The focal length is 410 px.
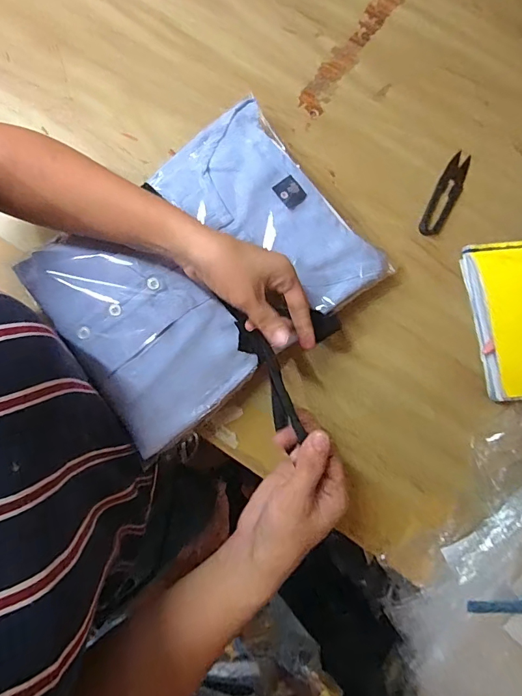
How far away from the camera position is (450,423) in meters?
0.43

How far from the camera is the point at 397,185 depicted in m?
0.43

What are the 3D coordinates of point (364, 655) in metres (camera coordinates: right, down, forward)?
(0.121, 0.374, 0.629)

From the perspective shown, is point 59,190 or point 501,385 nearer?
point 59,190

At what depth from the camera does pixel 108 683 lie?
1.001 feet

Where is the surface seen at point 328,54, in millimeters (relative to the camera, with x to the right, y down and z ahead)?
(74, -327, 420)

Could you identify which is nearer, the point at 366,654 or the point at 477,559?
the point at 477,559

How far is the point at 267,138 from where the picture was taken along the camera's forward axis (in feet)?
1.19

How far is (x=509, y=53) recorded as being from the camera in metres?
0.45

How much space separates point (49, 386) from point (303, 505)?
18.8 cm

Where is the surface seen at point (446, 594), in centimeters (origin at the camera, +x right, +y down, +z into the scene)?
(14.4, 19.1, 40.5)

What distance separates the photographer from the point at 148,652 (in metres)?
0.32

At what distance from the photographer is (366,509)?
1.373ft

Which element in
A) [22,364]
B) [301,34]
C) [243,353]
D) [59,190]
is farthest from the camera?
[301,34]

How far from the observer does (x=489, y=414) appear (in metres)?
0.43

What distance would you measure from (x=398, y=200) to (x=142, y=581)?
431 mm

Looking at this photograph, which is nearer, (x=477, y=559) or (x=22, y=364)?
(x=22, y=364)

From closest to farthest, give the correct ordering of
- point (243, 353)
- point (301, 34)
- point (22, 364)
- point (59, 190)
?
1. point (22, 364)
2. point (59, 190)
3. point (243, 353)
4. point (301, 34)

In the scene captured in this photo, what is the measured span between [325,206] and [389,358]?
16.1 centimetres

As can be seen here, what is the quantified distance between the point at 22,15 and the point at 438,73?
0.47m

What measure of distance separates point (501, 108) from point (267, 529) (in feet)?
1.57

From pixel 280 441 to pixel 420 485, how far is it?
163 millimetres

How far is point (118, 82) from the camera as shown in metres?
0.39
